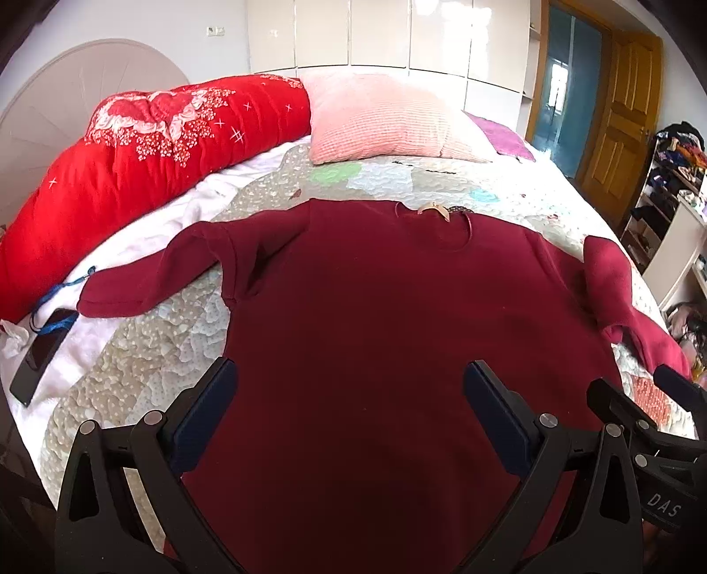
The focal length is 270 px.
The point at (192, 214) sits 13.6 inches from the camera.
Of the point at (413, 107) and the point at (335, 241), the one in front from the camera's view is the point at (335, 241).
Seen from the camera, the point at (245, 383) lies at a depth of 6.7 inches.
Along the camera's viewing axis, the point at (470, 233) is 12.1 inches out.
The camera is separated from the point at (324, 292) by 9.1 inches.
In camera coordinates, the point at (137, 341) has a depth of 7.7 inches.
